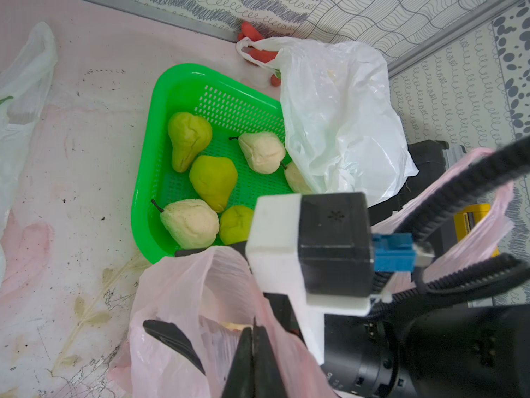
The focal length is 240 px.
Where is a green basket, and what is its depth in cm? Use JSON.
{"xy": [192, 89], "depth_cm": 34.7}
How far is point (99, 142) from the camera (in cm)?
34.1
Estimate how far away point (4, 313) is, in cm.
27.2
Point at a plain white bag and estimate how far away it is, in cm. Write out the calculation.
Location: (345, 136)
Endpoints: (303, 39), (384, 200)
Size in the image = sqrt((384 - 303)^2 + (200 - 39)^2) = 180 px
Real size ≈ 30.4 cm
Distance from the camera = focal length * real size / size in the image = 240 * 30.4 / 180 = 40.5 cm
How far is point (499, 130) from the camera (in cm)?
56.1
